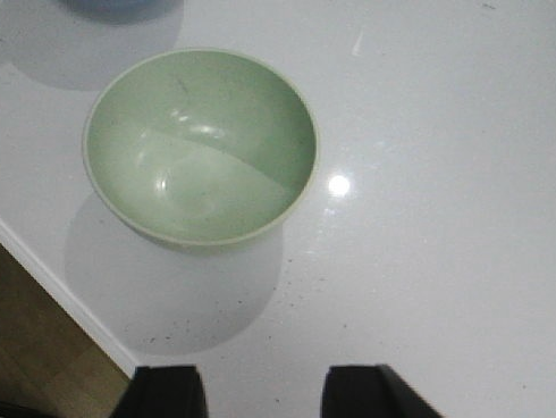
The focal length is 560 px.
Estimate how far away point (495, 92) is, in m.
0.42
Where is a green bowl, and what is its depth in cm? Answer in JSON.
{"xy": [201, 139], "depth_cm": 36.9}
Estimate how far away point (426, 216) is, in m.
0.38
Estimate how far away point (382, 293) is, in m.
0.35
